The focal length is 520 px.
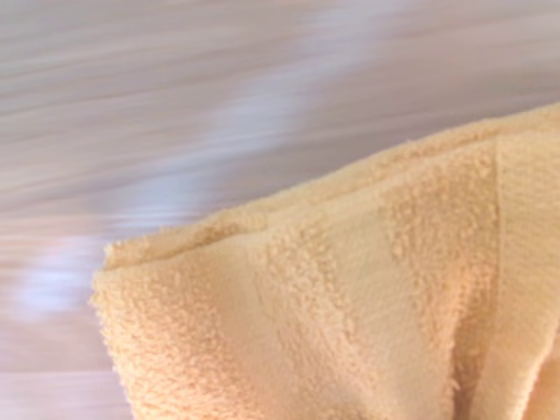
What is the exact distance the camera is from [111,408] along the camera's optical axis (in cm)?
17.4

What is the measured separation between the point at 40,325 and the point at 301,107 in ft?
0.367

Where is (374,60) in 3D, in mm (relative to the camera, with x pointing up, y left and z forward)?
(45, -26, 157)

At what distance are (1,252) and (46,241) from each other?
0.055ft

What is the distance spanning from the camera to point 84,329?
174 mm

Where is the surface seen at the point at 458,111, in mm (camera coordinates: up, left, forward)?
(30, -50, 154)

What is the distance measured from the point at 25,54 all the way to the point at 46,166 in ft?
0.121

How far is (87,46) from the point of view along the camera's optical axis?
16.9 centimetres

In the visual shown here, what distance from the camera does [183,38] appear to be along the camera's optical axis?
164 mm

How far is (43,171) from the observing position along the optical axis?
173 millimetres

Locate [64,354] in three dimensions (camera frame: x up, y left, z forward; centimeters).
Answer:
(-4.7, 7.4, 17.5)

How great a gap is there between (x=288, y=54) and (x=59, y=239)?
9.5 cm

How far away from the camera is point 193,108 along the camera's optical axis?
0.166 meters

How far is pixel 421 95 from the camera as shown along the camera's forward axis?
0.156m

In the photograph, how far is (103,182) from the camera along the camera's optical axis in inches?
6.71

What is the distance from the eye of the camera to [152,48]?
0.544ft

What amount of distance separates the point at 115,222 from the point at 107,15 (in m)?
0.066
